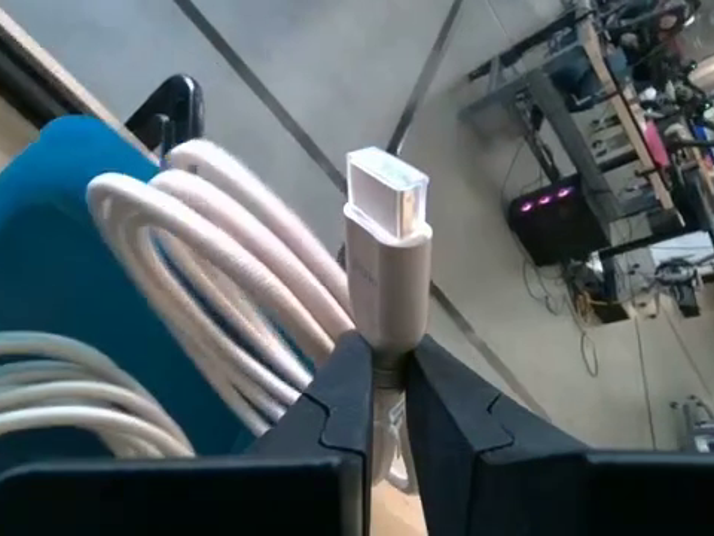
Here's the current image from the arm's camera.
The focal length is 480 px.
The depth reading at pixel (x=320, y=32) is 2.21 m.
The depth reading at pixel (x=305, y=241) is 0.12 m.
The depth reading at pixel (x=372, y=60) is 2.50 m.
